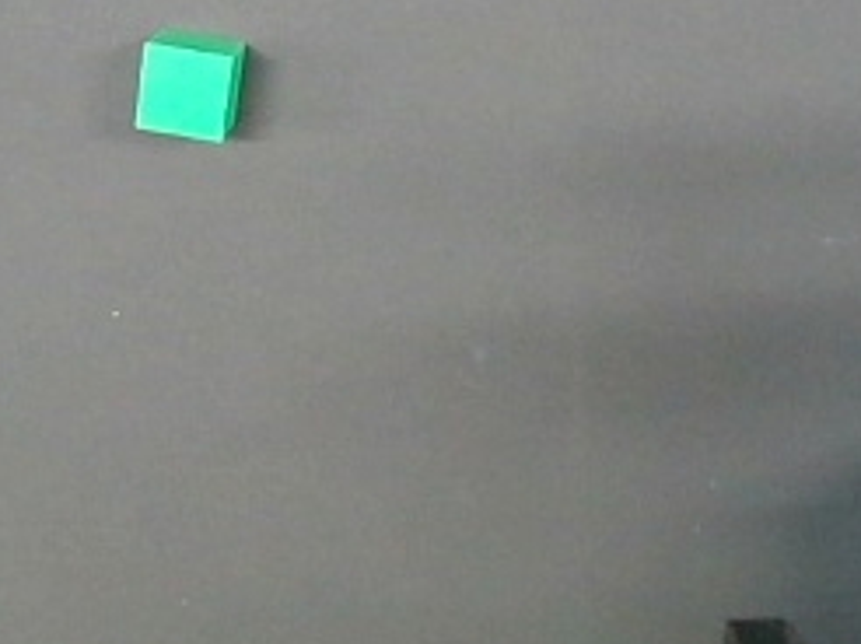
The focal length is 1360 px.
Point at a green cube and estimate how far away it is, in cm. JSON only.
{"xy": [190, 71], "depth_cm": 53.1}
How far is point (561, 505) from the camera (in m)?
0.614
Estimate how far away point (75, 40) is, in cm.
56.2
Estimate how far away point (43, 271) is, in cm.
58.9
